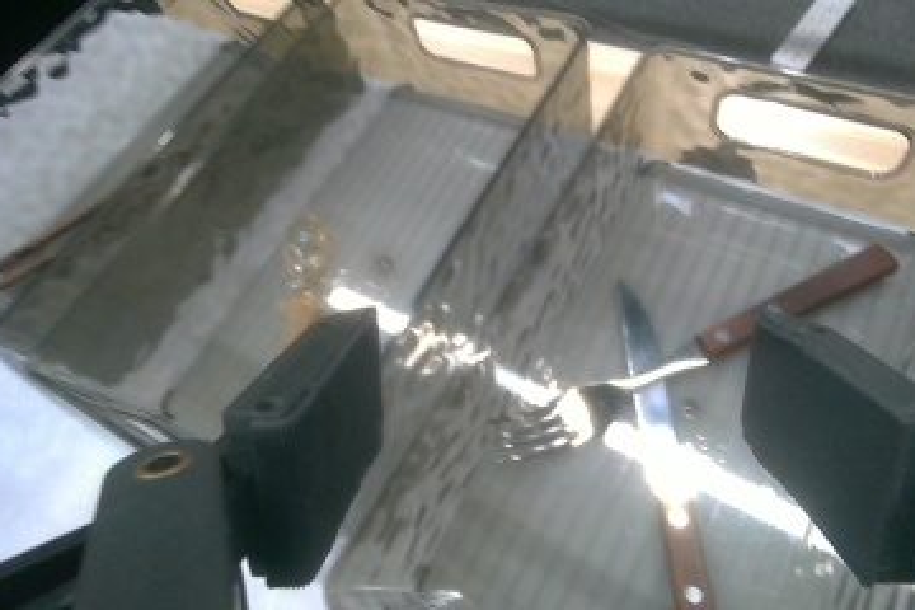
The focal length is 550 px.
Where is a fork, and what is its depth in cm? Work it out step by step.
Position in the image: (547, 425)
Edges: (497, 449), (895, 268)
Apparent size = √((895 − 497)² + (449 − 268)²) = 437 px
True size ≈ 20.8 cm
Depth = focal length × true size / apparent size = 550 × 20.8 / 437 = 26.2 cm
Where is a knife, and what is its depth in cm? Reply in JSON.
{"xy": [690, 585], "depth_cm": 21.3}
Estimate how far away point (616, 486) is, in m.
0.242
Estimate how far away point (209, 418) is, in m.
0.294
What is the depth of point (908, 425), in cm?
6.4
